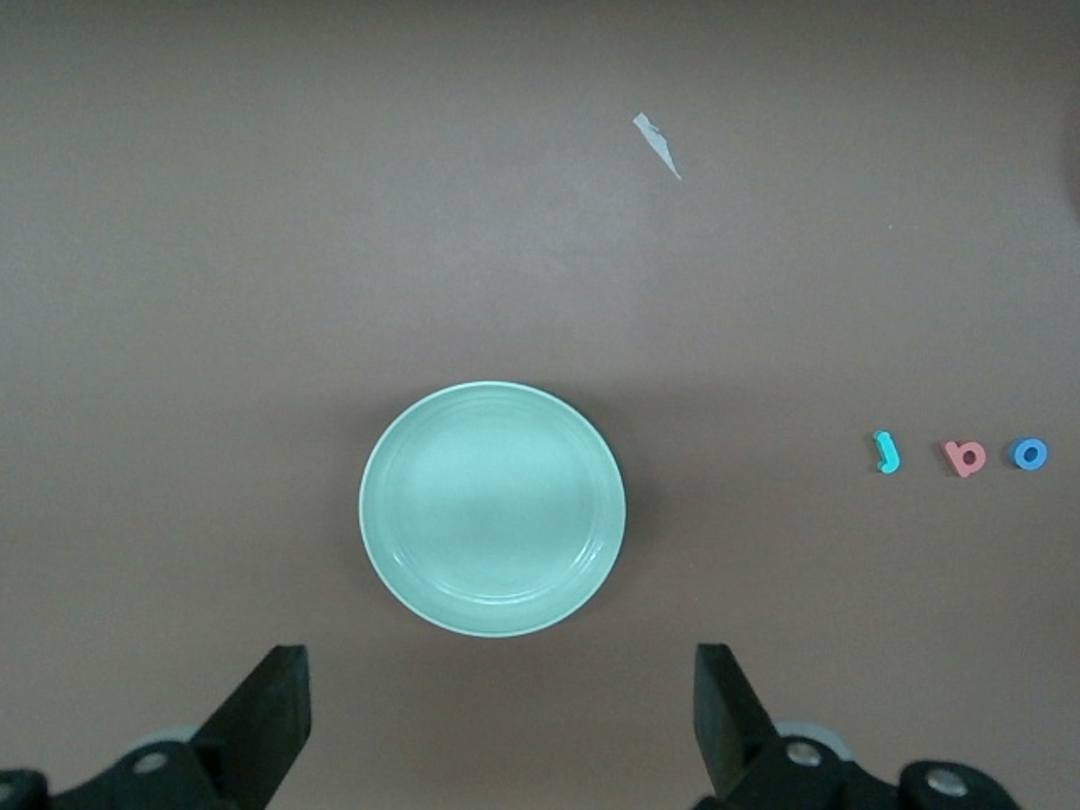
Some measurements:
**Question:** Scanning this image right to left, as in Arabic, would you reach the pink letter before or after the centre?
A) before
B) after
**Answer:** A) before

**Question:** Suppose the arm on whichever side of the frame is closer handles the pink letter. Is that the left-side arm?
A) yes
B) no
**Answer:** B) no

